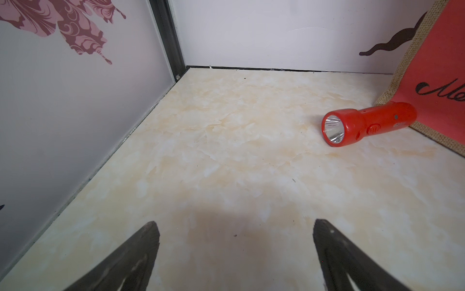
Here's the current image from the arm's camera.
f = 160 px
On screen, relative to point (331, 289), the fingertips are higher.
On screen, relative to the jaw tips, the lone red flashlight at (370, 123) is higher.
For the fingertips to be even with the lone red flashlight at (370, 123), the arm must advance 12.9 centimetres.
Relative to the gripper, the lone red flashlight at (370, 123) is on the right.
